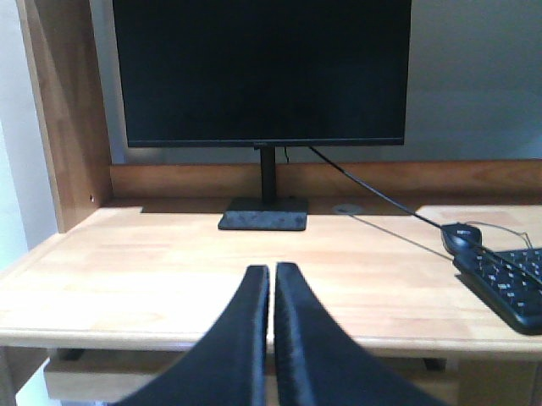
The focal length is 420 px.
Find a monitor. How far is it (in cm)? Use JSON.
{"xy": [263, 71], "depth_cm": 78.8}
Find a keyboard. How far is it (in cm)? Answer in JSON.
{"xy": [508, 283], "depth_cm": 54.5}
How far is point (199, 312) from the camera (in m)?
0.558
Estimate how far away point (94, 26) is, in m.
0.930
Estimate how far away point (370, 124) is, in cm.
79.8
